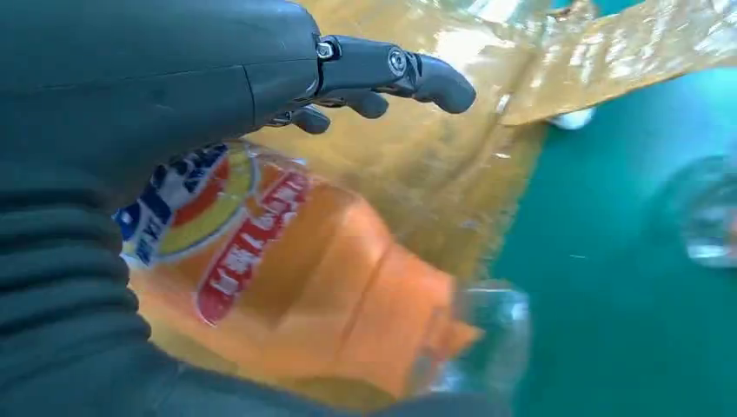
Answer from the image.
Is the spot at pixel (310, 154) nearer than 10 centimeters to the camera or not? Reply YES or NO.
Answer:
NO.
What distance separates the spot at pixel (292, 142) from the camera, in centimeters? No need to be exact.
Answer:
It's about 23 centimeters away.
